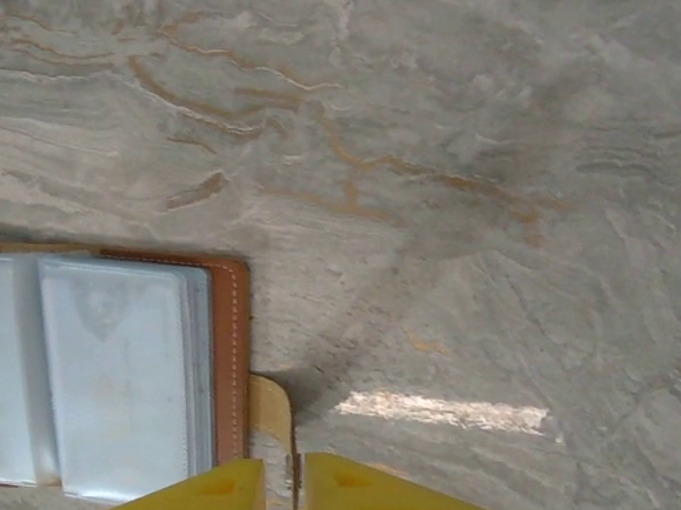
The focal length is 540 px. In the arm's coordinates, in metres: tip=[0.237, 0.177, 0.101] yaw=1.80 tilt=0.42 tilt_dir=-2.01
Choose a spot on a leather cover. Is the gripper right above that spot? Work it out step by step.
Leather cover: pixel (229, 276)
Where the gripper would land: (372, 337)
Error right in the image ≈ -0.048 m
Error up in the image ≈ 0.019 m
Image right, in the arm's axes = (cos(yaw), sin(yaw)) = (cos(1.80), sin(1.80)) = (-0.227, 0.974)
Image up, in the arm's axes = (-sin(yaw), cos(yaw)) = (-0.974, -0.227)
Move = error right × image right + error up × image up = -0.048 × (-0.227, 0.974) + 0.019 × (-0.974, -0.227) = (-0.008, -0.051) m
New position = tip + move = (0.237, 0.177) + (-0.008, -0.051) = (0.229, 0.126) m
Length of the move = √((-0.008)² + (-0.051)²) = 0.052 m
Lined up (within 0.02 m)? 0.052 ≥ 0.02, so no
